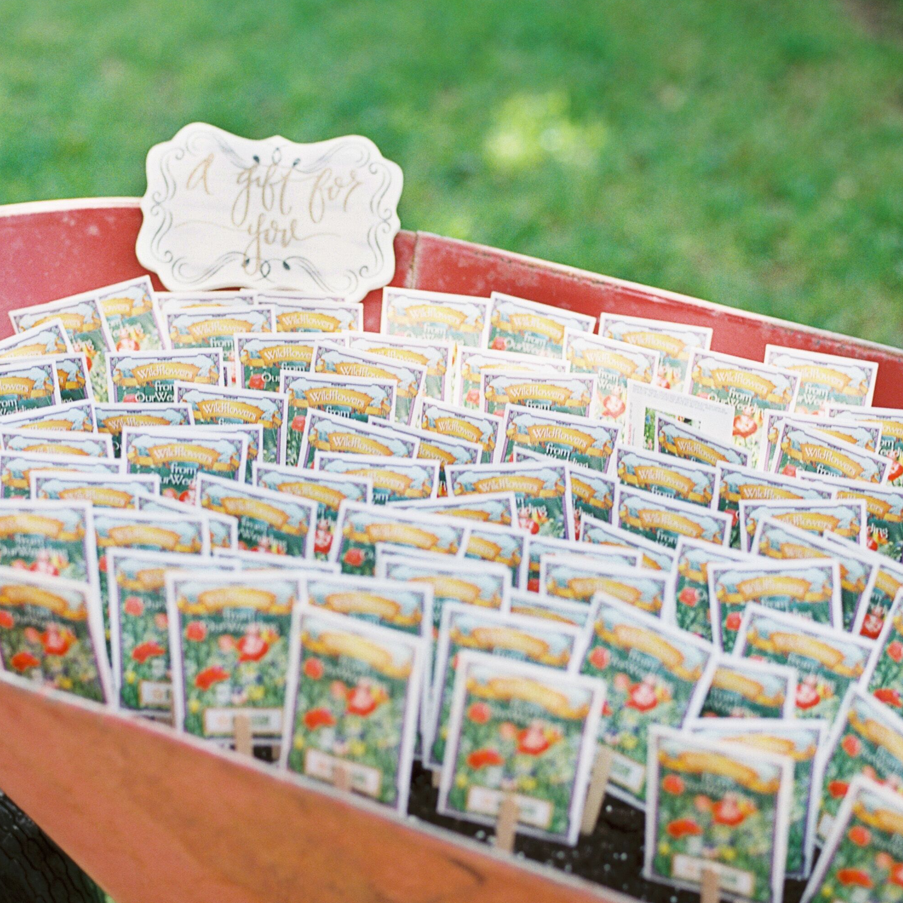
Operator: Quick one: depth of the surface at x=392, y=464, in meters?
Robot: 1.110m
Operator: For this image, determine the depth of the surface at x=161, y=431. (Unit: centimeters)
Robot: 111.7cm
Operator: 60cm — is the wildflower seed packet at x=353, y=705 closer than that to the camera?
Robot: nope
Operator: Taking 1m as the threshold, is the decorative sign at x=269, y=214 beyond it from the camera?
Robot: yep
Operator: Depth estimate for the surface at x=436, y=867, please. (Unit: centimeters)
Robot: 83.4cm
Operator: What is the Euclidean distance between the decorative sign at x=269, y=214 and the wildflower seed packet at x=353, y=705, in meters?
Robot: 0.485m
